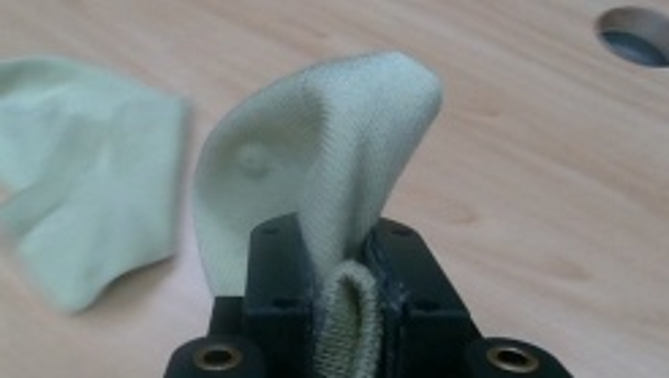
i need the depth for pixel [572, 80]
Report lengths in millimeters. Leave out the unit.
325
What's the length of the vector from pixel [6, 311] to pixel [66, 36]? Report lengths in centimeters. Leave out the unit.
16.0
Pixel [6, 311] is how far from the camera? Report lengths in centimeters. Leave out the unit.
21.5
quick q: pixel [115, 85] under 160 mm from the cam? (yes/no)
No
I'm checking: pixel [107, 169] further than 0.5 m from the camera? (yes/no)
No
